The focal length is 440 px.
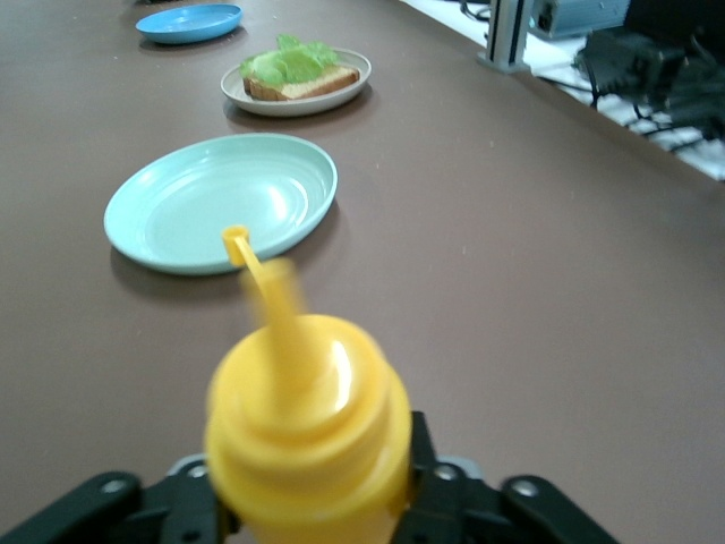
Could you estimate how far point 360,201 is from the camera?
1.304 ft

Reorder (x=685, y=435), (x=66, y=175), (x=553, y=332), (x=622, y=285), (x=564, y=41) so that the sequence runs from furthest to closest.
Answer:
(x=564, y=41)
(x=66, y=175)
(x=622, y=285)
(x=553, y=332)
(x=685, y=435)

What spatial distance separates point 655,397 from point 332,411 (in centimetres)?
22.5

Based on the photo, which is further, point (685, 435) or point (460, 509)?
point (685, 435)

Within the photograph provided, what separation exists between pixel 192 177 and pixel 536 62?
49.6 centimetres

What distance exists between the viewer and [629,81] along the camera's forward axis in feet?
1.567

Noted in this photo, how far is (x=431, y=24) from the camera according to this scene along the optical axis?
787 millimetres

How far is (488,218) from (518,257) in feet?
0.170

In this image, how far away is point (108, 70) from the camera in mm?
720

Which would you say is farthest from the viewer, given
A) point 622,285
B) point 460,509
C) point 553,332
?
point 622,285

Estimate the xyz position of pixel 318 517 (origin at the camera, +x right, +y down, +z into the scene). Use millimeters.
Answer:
(-10, 54, 97)

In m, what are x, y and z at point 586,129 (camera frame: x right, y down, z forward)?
(0.237, -0.155, 0.468)

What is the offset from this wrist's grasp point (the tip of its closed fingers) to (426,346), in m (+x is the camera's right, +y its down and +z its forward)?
(0.049, -0.014, 0.114)

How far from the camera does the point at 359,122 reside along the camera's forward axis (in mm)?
511

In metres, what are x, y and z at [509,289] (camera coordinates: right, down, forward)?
(0.101, 0.011, 0.308)

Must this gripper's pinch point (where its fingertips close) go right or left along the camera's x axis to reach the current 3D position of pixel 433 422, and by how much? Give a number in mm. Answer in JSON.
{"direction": "right", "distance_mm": 48}

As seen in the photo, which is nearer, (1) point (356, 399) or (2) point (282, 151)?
(1) point (356, 399)

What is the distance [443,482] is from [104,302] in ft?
1.005

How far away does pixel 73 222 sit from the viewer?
405mm

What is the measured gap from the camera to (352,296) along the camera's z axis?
31.3cm

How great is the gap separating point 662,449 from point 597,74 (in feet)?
1.491

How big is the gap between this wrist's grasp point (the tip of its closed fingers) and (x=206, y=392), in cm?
13.2

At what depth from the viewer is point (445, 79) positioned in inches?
23.30

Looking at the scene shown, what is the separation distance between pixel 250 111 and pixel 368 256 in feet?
1.006

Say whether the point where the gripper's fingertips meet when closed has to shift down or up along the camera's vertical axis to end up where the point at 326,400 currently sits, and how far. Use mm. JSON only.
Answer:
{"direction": "up", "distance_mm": 31}

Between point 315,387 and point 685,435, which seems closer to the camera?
point 315,387

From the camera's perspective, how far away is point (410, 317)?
0.295m
